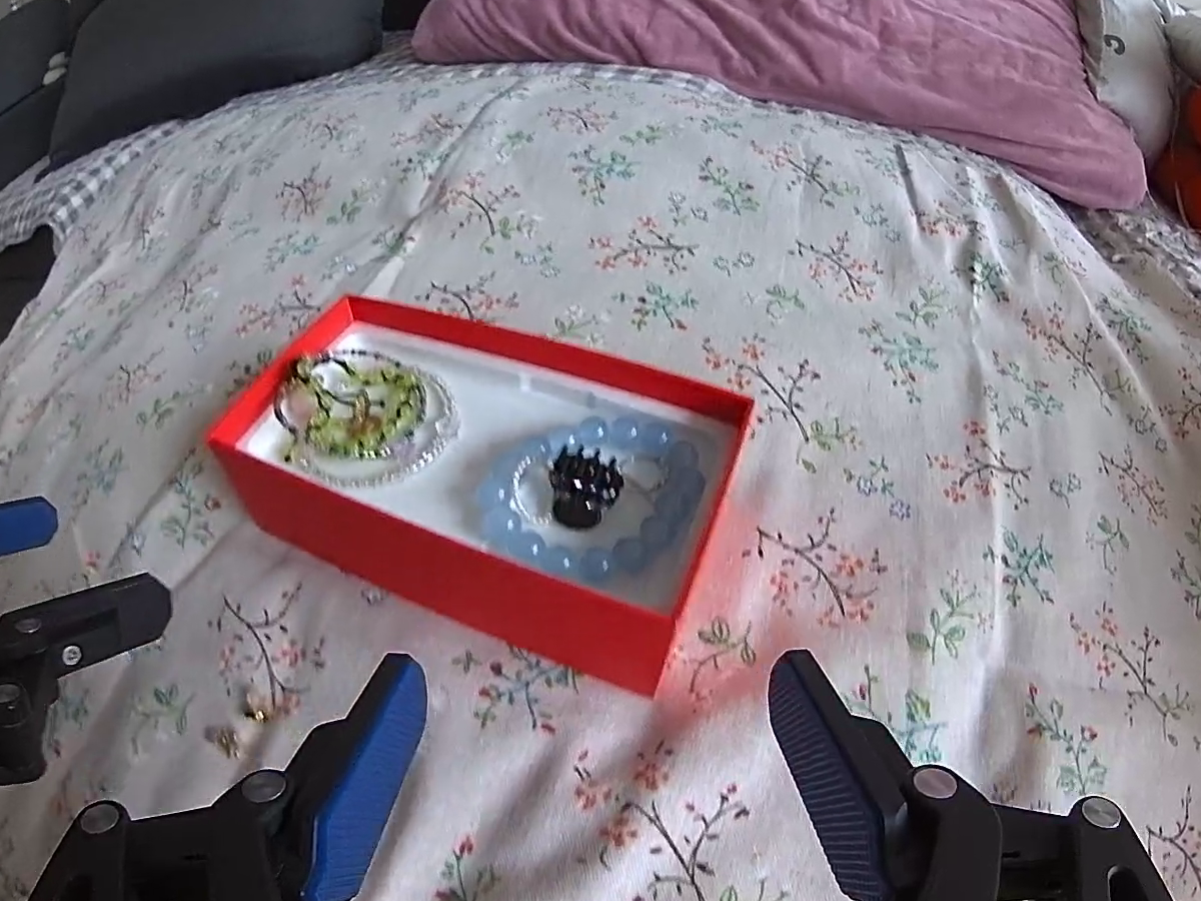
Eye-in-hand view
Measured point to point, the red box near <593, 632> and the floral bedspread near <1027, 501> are 21 cm apart.
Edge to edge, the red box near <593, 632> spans 11 cm.
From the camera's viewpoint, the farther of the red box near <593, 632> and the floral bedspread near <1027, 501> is the floral bedspread.
